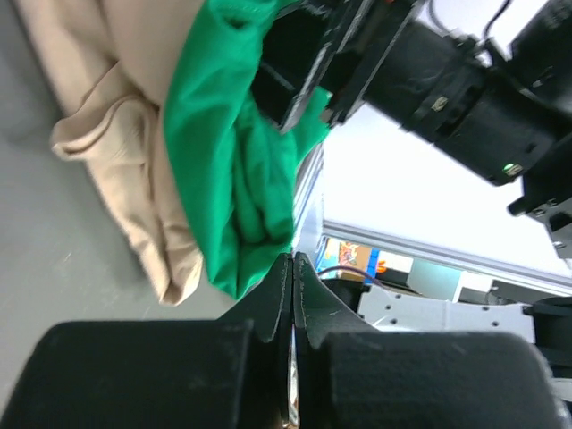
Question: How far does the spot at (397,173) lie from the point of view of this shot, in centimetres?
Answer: 68.7 centimetres

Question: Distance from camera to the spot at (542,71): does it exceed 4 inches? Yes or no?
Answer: yes

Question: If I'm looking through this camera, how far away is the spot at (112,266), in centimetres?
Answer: 20.2 centimetres

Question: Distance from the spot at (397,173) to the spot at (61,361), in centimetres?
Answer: 70.1 centimetres

